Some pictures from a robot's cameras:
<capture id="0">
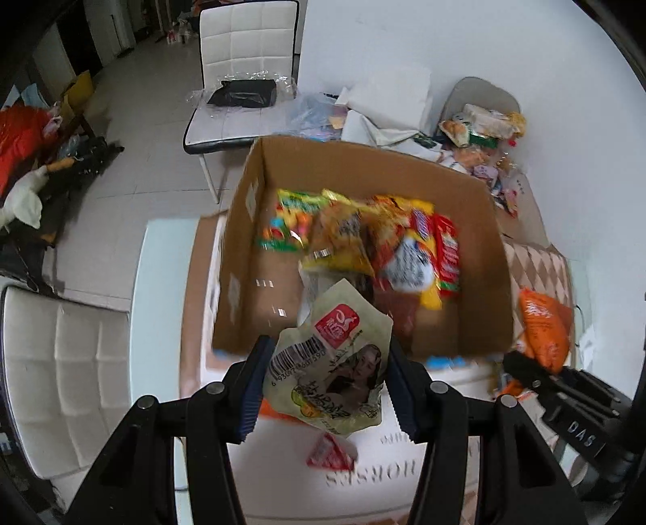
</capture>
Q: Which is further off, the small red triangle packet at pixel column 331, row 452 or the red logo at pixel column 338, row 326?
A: small red triangle packet
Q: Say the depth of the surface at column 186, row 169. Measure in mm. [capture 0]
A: 1124
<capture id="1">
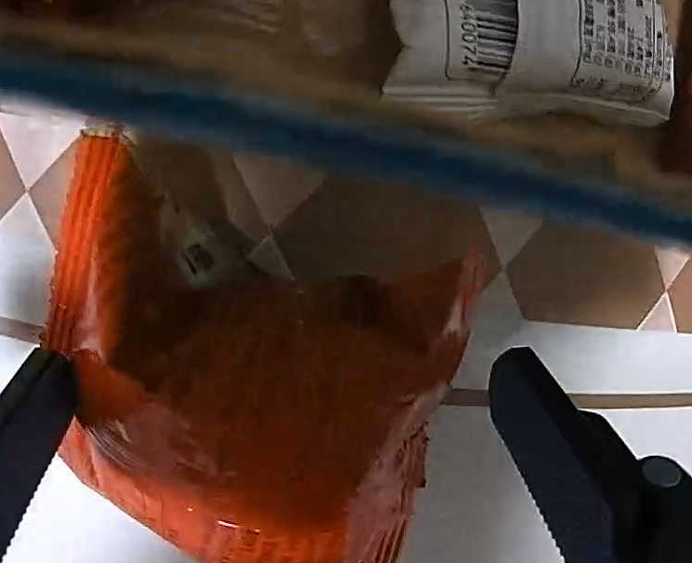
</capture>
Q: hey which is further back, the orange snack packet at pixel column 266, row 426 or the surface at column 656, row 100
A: surface at column 656, row 100
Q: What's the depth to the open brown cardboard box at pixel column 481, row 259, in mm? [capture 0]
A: 315
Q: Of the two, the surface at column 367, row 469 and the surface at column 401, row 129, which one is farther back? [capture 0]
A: surface at column 401, row 129
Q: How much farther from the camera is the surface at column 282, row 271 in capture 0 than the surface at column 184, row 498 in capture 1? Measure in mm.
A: 234
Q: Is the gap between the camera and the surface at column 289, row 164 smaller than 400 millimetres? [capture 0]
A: Yes.
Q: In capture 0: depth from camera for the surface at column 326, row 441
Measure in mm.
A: 271
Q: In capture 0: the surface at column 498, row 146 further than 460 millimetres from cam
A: Yes.
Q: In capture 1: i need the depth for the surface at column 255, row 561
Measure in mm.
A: 92
